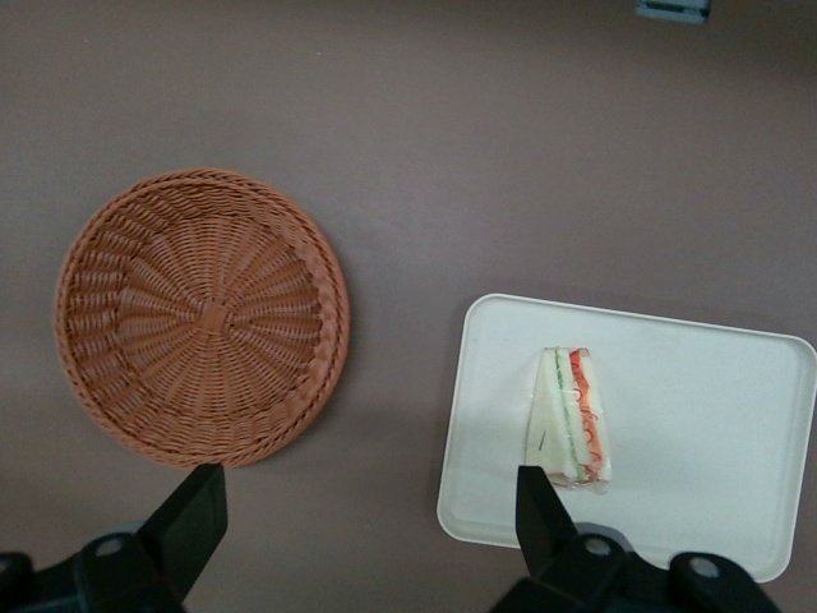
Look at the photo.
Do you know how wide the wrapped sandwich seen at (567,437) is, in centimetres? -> approx. 7.5 cm
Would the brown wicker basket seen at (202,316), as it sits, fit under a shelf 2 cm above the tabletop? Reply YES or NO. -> NO
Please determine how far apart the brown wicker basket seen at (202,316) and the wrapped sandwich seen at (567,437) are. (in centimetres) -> approx. 38.5 cm
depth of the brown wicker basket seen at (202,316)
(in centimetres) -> approx. 52.0 cm
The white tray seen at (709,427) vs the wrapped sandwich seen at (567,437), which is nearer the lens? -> the wrapped sandwich
